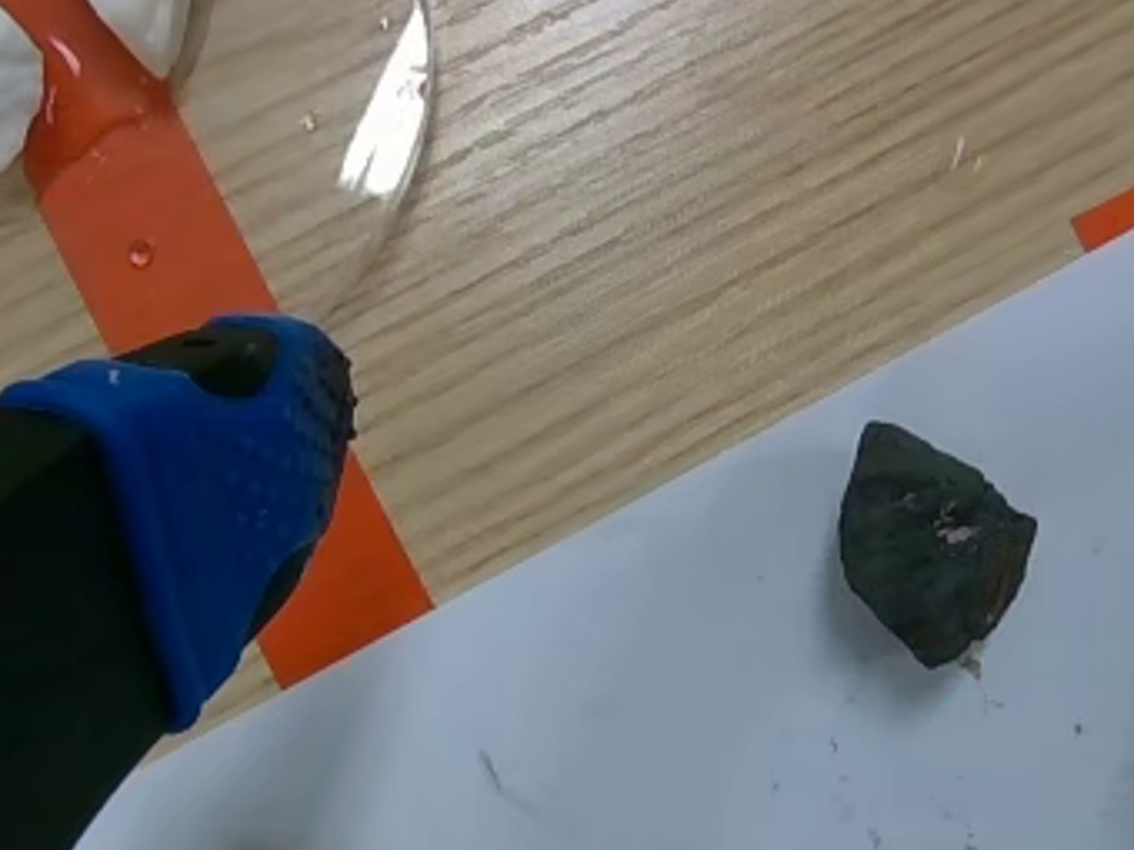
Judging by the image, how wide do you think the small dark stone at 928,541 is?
2.4 cm

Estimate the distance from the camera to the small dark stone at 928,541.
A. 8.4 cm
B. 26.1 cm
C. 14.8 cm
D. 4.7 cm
C

